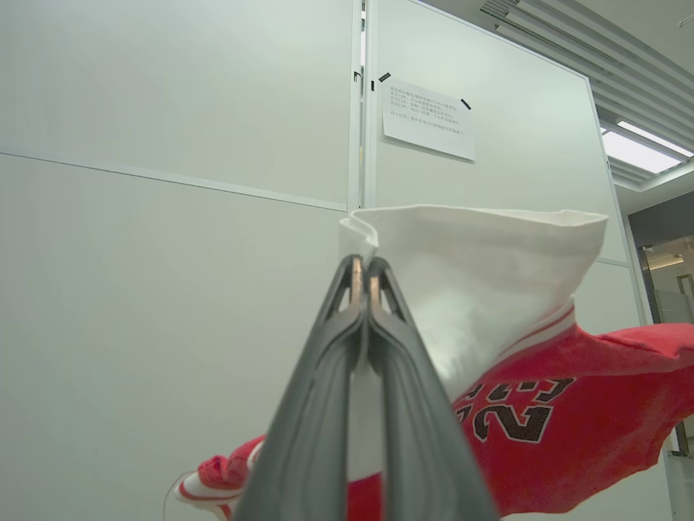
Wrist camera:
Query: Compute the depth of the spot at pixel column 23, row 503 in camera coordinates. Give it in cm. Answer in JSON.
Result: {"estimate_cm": 40.5}
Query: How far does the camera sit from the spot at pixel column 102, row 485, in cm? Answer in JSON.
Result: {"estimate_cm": 43.9}
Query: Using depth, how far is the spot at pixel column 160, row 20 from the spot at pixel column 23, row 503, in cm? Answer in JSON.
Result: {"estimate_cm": 76.4}
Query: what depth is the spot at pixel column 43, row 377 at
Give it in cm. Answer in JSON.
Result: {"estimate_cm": 43.9}
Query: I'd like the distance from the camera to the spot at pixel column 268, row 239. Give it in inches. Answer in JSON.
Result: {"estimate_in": 23.3}
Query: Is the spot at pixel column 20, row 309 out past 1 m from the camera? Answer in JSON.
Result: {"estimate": false}
